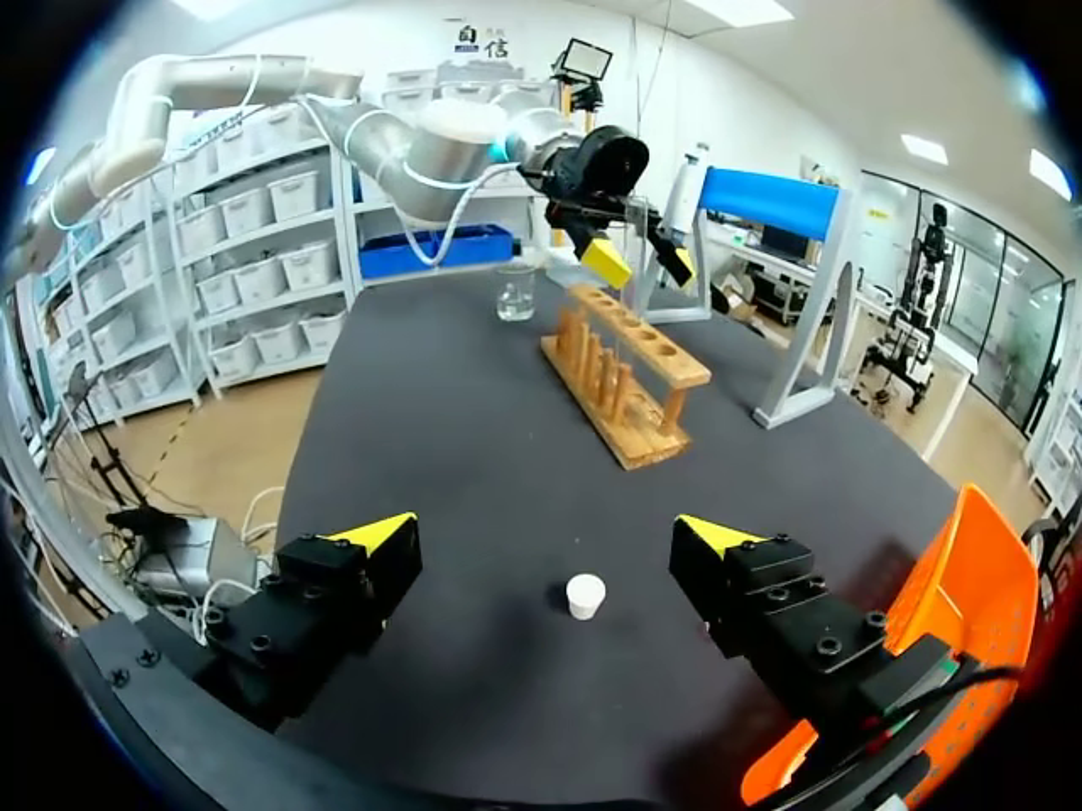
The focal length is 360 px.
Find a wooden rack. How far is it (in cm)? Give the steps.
Pixel: (639, 429)
Opposite edges: (591, 419), (657, 329)
Apparent size = √((657 - 591)² + (419 - 329)²) = 112 px
Physical size ≈ 10.5 cm
Distance from the camera = focal length × physical size / apparent size = 360 × 10.5 / 112 = 33.8 cm
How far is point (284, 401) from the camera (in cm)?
165.6
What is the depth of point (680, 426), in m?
0.340
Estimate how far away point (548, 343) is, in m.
0.460
